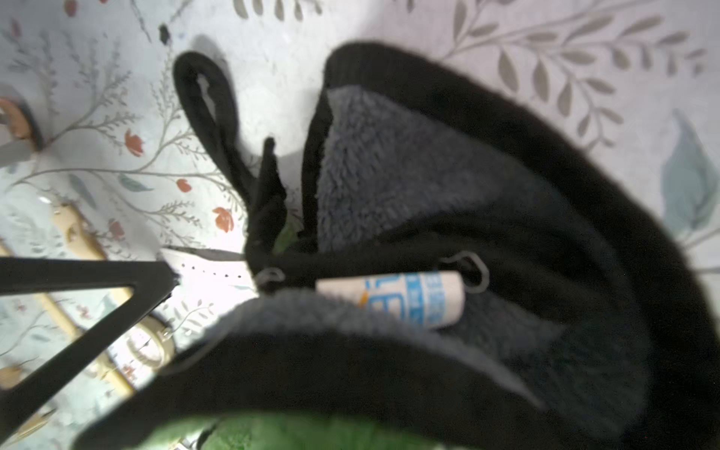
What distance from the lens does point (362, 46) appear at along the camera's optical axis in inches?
3.14

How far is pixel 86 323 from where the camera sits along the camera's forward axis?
0.595 feet

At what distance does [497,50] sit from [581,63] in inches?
0.85

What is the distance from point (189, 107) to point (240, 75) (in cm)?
2.6

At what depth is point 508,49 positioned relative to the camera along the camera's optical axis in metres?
0.07

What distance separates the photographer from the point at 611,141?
0.232ft

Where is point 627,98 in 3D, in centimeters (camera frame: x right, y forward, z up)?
(7.3, 6.7, 3.0)

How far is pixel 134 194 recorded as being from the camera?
0.426ft

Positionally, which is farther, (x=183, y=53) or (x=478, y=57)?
(x=183, y=53)

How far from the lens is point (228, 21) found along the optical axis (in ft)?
0.30

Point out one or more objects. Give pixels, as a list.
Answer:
- cloth (389, 176)

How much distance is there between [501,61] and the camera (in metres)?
0.07

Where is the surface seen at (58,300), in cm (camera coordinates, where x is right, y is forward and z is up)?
(-21.8, 18.4, -5.5)

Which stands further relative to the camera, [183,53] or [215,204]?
[215,204]

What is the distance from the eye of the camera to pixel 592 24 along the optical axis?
6.5cm

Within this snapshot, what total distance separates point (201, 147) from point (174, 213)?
0.04m

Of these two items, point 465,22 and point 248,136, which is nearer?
point 465,22

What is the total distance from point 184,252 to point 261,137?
76 millimetres
